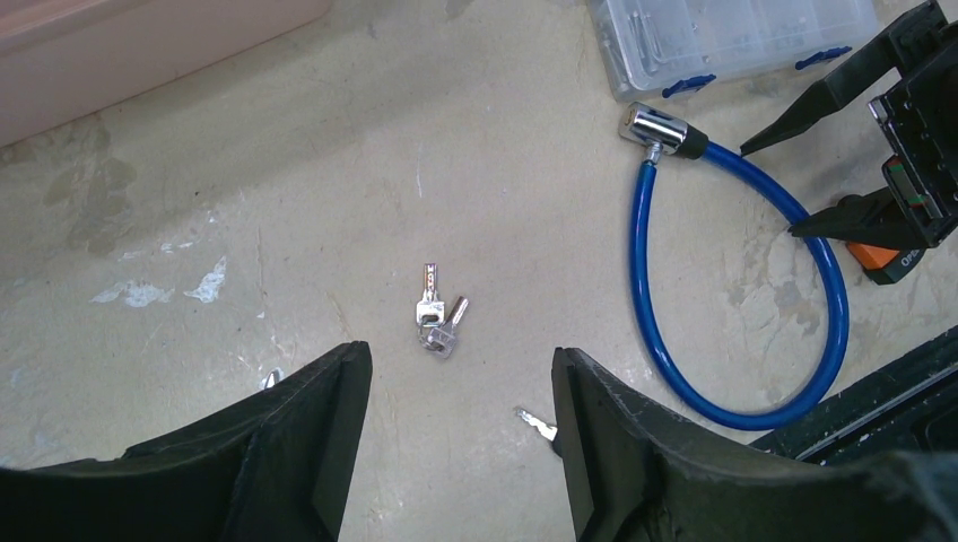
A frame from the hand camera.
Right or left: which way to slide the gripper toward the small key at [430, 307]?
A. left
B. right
A
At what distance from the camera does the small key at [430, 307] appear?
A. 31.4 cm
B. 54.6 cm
A
